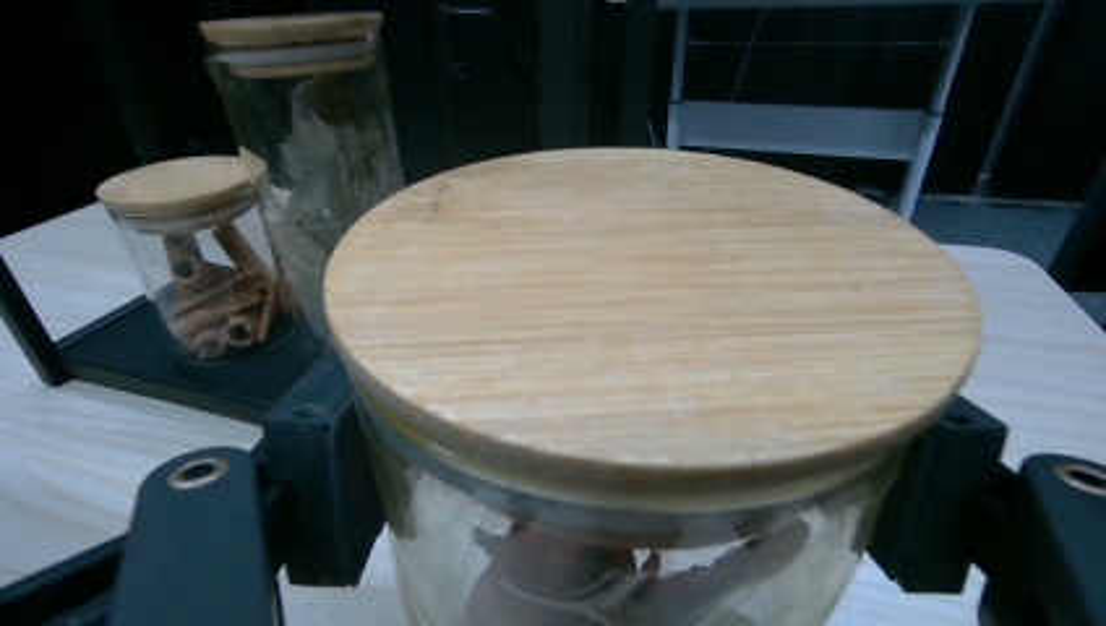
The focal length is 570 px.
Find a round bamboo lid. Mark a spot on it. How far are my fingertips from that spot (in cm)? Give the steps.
Where the fingertips would meet: pixel (597, 345), depth: about 11.2 cm
Round bamboo lid: pixel (653, 324), depth: about 6.0 cm
Forward = object depth - fingertip depth = 6.0 - 11.2 = -5.2 cm
Right of the fingertips: about 0.2 cm
Down from the fingertips: about -0.5 cm
Total distance = sqrt(forward^2 + right^2 + down^2) = sqrt((-5.2)^2 + 0.2^2 + (-0.5)^2) = 5.2 cm
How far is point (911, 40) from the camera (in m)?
1.64
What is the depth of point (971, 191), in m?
1.97
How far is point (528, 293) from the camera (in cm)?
6.5
